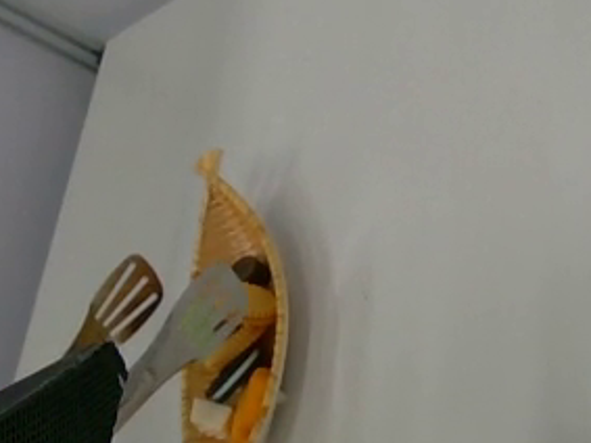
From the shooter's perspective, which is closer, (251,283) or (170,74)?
(251,283)

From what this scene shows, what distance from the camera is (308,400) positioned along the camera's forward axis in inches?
20.47

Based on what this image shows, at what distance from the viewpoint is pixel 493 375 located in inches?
16.41

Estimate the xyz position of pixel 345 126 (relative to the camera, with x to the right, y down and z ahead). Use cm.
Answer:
(3.7, -6.8, 59.2)

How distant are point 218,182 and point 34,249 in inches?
17.92

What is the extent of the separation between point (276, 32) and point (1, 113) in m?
0.42

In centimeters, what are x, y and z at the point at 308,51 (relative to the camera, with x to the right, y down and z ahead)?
(1.1, -13.7, 66.5)

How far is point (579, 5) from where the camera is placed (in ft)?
1.51

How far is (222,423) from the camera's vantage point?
1.730 ft

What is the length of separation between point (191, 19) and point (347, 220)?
39.4 cm

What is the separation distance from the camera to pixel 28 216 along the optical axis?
98.1 cm

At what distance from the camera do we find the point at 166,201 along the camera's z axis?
2.484 ft

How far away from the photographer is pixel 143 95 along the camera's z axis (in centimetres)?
88.1

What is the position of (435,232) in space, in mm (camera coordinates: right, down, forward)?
(84, 7, 485)

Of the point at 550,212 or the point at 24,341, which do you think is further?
the point at 24,341

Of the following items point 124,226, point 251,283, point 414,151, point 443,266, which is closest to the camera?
point 443,266

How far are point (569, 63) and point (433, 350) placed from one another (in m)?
0.18

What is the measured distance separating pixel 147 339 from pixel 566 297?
0.40 m

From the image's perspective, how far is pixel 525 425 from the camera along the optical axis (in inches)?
15.44

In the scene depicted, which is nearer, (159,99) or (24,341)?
(159,99)

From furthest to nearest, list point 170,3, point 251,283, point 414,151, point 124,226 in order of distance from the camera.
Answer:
point 170,3
point 124,226
point 251,283
point 414,151

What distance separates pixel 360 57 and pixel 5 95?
541mm

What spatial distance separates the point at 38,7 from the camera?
39.38 inches
